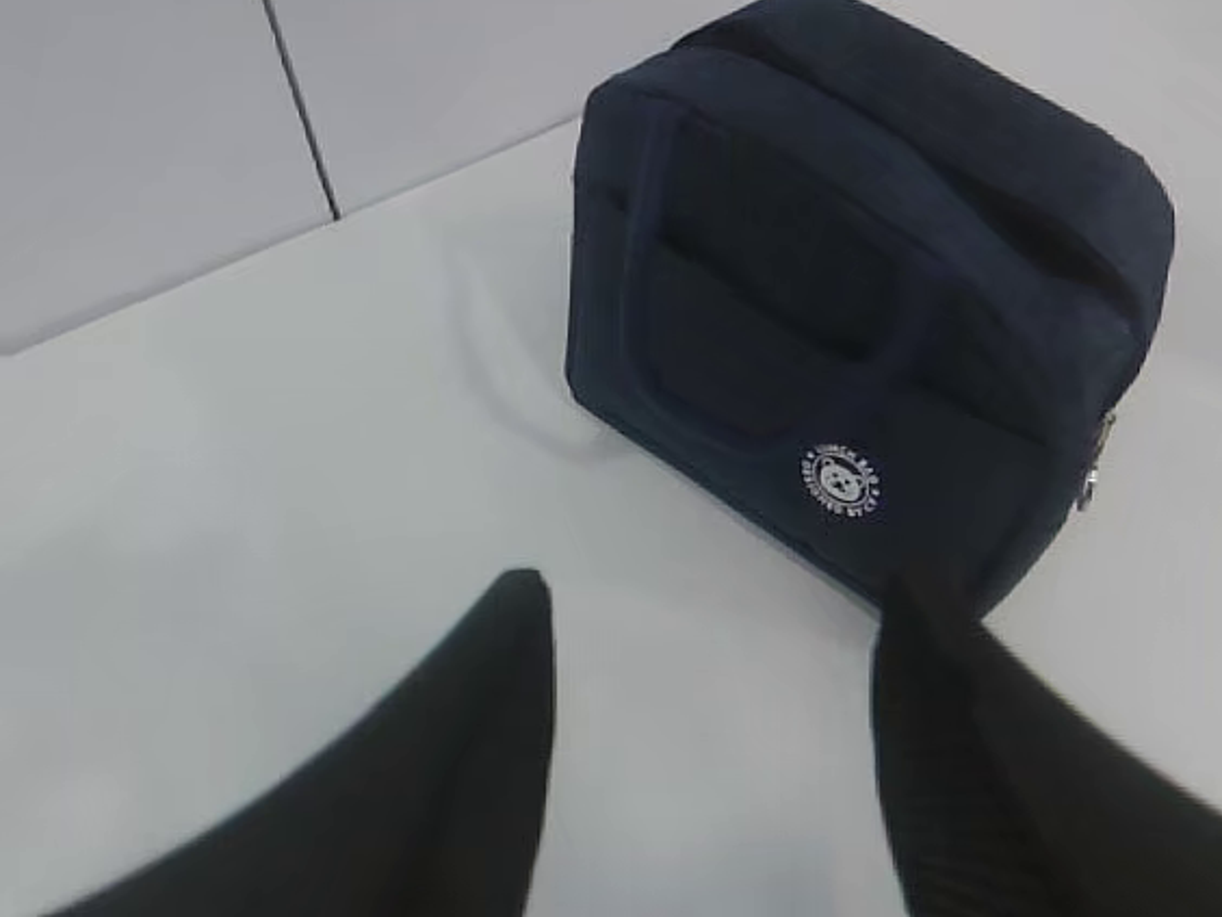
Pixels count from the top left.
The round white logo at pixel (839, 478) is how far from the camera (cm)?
Approx. 42.0 cm
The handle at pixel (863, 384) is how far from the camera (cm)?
Approx. 37.9 cm
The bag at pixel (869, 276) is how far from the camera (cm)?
Approx. 34.9 cm
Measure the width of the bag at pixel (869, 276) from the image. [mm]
Approx. 216 mm
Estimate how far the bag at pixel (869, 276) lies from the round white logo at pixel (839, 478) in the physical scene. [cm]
Approx. 10.2 cm
